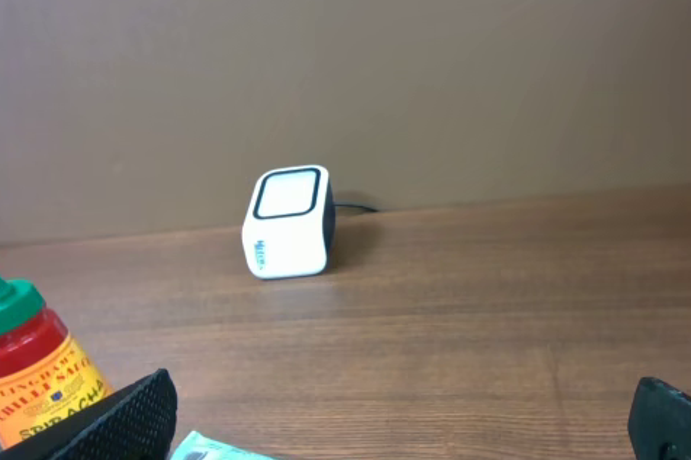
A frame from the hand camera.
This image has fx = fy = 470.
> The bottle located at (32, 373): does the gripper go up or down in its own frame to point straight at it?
down
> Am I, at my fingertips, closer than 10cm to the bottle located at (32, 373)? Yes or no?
no
